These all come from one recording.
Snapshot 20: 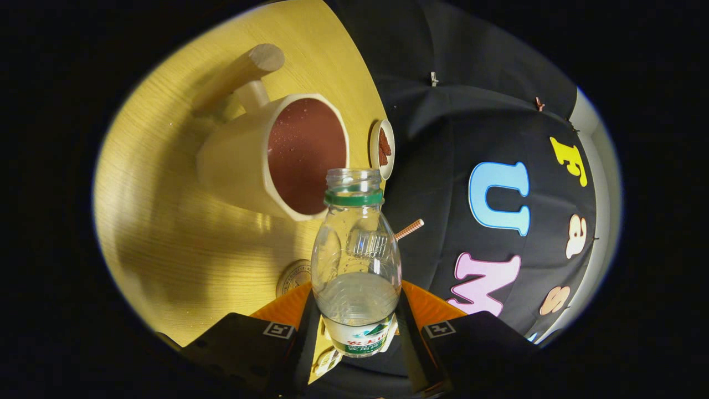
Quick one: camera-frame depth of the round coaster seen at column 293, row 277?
About 0.226 metres.

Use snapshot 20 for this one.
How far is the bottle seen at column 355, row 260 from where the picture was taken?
Close to 0.093 metres.

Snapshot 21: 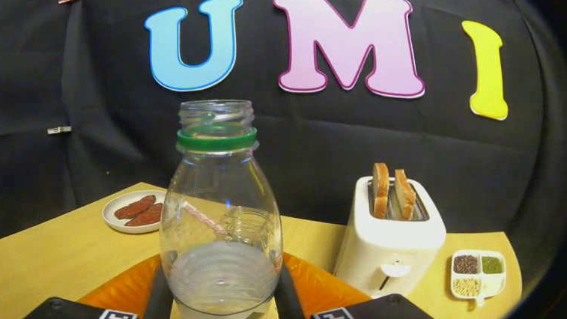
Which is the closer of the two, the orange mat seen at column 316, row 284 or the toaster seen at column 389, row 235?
The closer one is the orange mat.

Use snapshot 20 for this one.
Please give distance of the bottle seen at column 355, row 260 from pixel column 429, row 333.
Around 0.059 metres.

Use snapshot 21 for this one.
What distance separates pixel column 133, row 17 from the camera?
Approximately 0.614 metres.

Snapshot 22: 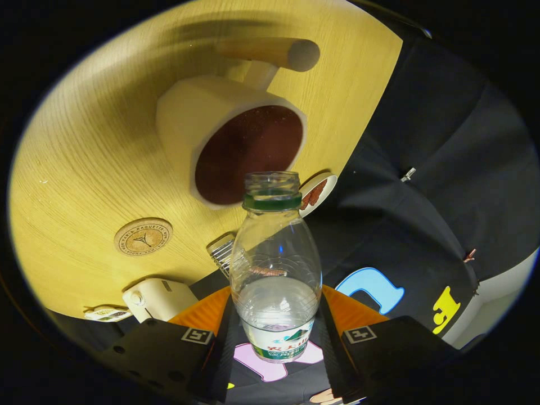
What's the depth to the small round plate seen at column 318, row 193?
The small round plate seen at column 318, row 193 sits about 0.589 metres away.

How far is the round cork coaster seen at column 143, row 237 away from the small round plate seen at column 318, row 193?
My estimate is 0.513 metres.

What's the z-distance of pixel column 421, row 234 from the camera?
Around 0.723 metres.

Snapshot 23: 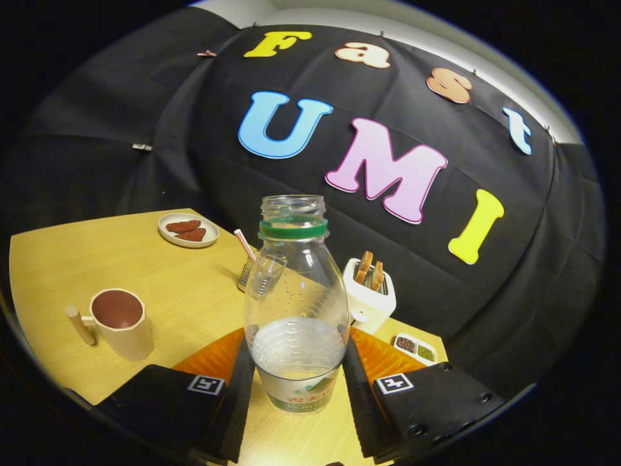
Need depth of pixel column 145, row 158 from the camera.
Depth: 0.768 metres.

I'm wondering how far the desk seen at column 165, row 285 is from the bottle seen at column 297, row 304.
It's about 0.414 metres.

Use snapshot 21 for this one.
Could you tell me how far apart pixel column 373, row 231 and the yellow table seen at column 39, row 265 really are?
Around 0.593 metres.

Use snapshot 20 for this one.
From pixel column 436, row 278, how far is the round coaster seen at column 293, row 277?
About 0.547 metres apart.

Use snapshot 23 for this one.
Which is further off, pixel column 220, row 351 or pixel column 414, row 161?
Pixel column 414, row 161 is further.

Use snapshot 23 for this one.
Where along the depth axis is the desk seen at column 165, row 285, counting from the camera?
The depth is 0.362 metres.

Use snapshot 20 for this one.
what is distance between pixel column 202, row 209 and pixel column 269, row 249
Estimated: 0.102 metres.

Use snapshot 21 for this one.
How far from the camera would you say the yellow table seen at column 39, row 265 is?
I'd estimate 0.256 metres.

